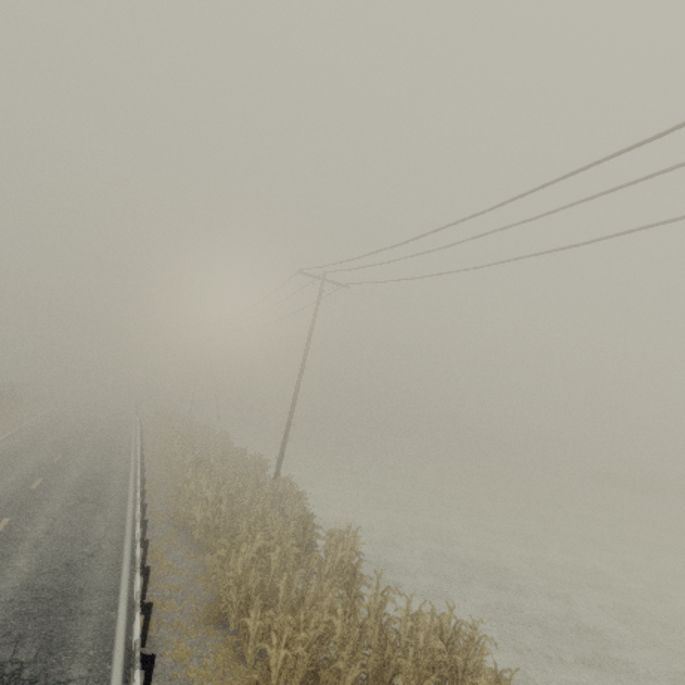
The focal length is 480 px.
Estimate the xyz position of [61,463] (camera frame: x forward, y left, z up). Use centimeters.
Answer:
(2502, 1415, -637)

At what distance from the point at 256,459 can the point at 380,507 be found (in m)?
8.03

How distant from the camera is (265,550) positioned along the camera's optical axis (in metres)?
15.3

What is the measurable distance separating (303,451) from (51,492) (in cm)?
3061

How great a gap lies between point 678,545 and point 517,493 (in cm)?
1319

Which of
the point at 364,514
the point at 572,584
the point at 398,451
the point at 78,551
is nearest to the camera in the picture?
the point at 78,551

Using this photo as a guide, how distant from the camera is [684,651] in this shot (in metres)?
13.9

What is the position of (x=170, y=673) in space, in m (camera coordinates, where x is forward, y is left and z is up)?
(9.46, 3.39, -6.67)

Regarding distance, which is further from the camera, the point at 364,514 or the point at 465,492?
the point at 465,492

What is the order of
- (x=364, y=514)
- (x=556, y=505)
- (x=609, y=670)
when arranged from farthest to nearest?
(x=556, y=505) → (x=364, y=514) → (x=609, y=670)

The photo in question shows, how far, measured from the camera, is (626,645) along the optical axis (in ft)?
45.1

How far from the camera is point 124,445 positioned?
33.1m

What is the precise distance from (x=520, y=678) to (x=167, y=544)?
11.7 metres

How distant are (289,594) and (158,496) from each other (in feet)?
43.3

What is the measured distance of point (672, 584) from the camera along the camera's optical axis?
20718 millimetres

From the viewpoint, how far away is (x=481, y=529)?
2635 cm

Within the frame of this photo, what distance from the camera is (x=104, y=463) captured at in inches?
1047

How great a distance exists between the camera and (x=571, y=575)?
19882 mm

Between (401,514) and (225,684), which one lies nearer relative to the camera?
(225,684)

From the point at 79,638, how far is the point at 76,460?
18.4m

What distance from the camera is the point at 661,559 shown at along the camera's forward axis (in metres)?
25.4

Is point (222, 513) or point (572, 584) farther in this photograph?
point (572, 584)
